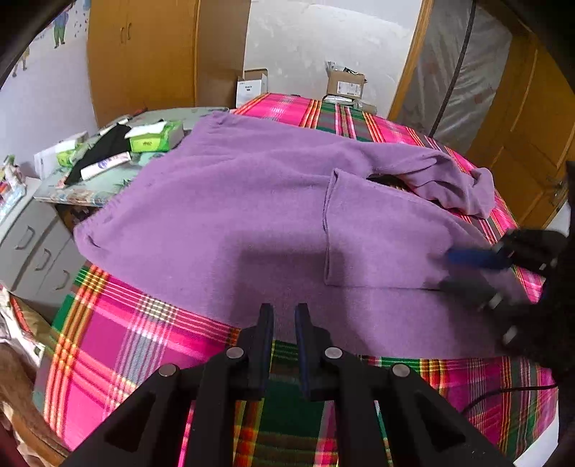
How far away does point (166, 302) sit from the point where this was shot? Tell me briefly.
Roughly 135 mm from the viewpoint.
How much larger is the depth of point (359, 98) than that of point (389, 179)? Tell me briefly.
Estimated 669 mm.
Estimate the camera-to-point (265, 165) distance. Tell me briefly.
About 171 mm.
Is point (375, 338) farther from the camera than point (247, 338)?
Yes.
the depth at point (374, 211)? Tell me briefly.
181 mm from the camera.
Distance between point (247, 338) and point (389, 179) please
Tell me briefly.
That's roughly 267 mm.
